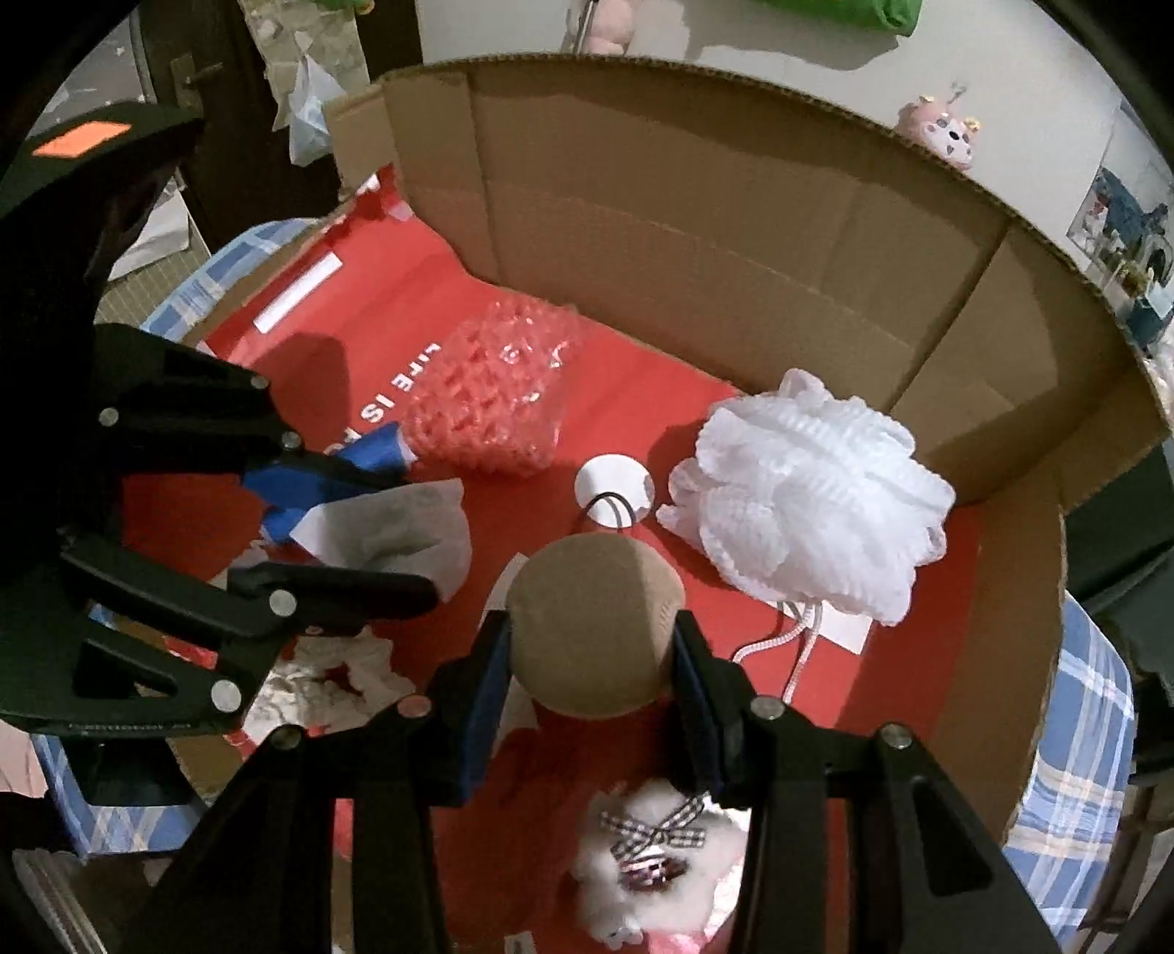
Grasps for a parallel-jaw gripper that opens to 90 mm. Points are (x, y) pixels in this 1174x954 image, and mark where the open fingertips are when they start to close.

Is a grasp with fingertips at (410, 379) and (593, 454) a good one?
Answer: Yes

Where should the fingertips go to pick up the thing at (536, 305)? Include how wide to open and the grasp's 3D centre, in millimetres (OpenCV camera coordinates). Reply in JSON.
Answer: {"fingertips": [[410, 372], [605, 437]], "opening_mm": 86, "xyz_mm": [-34, -41, 164]}

